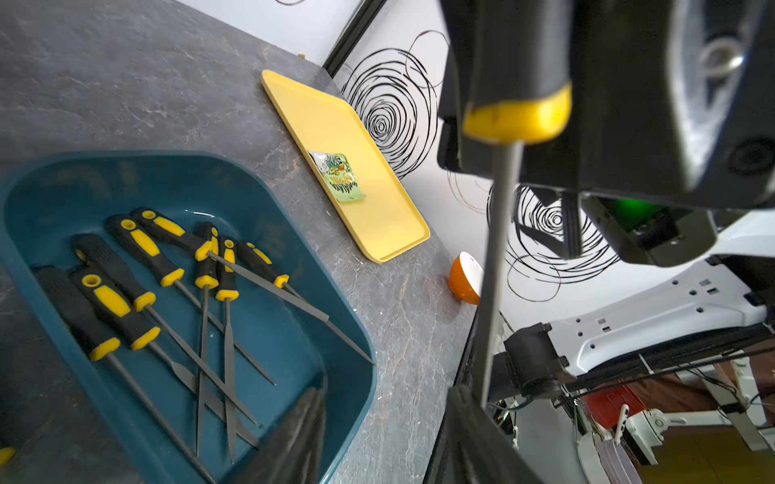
To aim the arm at the teal storage box seen at column 63, row 188, jog it 21.0 centimetres left and 3.9 centimetres up.
Only counting the approach direction, the teal storage box seen at column 63, row 188 is forward of the fingertip plane by 11.1 centimetres.
